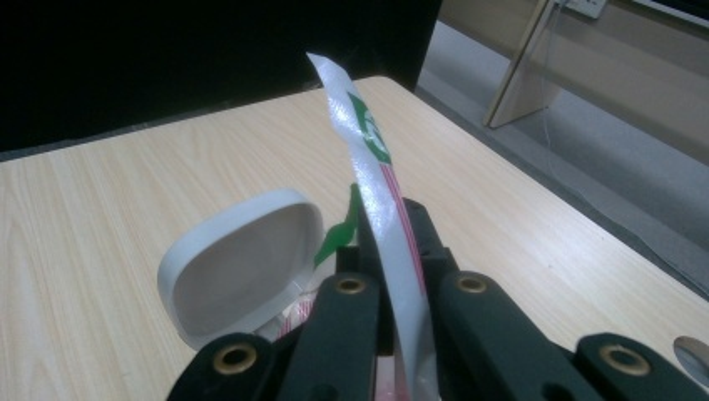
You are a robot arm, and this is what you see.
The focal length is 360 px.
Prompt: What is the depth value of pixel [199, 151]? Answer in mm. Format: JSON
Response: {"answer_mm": 432}

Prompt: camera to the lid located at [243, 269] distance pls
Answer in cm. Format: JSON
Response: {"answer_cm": 15.6}

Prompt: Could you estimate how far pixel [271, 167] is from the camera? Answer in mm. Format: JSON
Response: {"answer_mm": 428}

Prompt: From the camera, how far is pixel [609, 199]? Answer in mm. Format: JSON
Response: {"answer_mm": 1516}

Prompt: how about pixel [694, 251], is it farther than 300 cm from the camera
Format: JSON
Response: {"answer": false}

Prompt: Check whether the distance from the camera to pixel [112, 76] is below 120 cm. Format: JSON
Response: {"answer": true}

